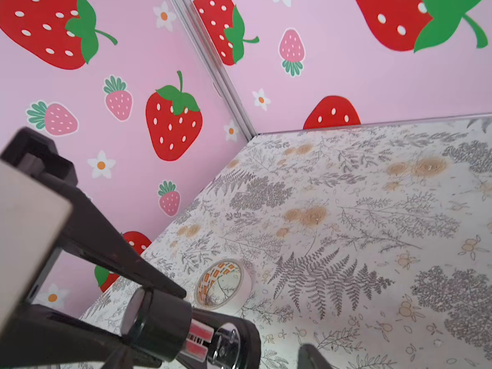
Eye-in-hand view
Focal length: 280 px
toward the tape roll at [222, 283], the camera-relative depth direction for the black stapler at [210, 349]: farther
Horizontal side of the tape roll at [222, 283] where the fingertips appear: left
